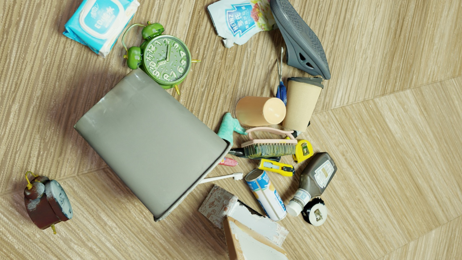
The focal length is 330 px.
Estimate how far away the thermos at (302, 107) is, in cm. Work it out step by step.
Edge pixels: (306, 77), (300, 131)
Real size across the view ~ 13.9 cm
Size in the image = sqrt((306 - 300)**2 + (131 - 77)**2) = 54 px
Distance = focal length * real size / size in the image = 330 * 13.9 / 54 = 84.9 cm
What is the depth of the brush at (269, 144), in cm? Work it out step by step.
Edge pixels: (241, 144), (297, 141)
Real size across the view ~ 13.7 cm
Size in the image = sqrt((297 - 241)**2 + (144 - 141)**2) = 56 px
Distance = focal length * real size / size in the image = 330 * 13.7 / 56 = 80.7 cm
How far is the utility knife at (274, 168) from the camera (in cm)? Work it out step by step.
Edge pixels: (259, 163), (294, 172)
Real size across the view ~ 9.3 cm
Size in the image = sqrt((294 - 259)**2 + (172 - 163)**2) = 36 px
Distance = focal length * real size / size in the image = 330 * 9.3 / 36 = 85.3 cm
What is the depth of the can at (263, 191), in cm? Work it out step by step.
Edge pixels: (252, 170), (281, 219)
Real size across the view ~ 14.4 cm
Size in the image = sqrt((281 - 252)**2 + (219 - 170)**2) = 57 px
Distance = focal length * real size / size in the image = 330 * 14.4 / 57 = 83.4 cm
